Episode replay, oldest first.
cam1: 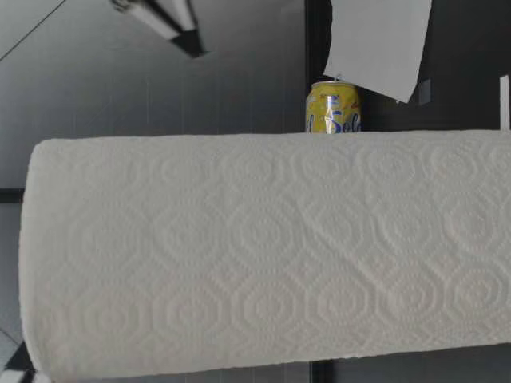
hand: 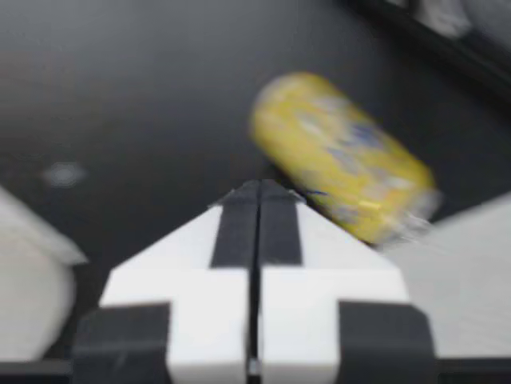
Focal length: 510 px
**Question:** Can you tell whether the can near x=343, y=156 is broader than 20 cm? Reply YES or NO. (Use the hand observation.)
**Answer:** NO.

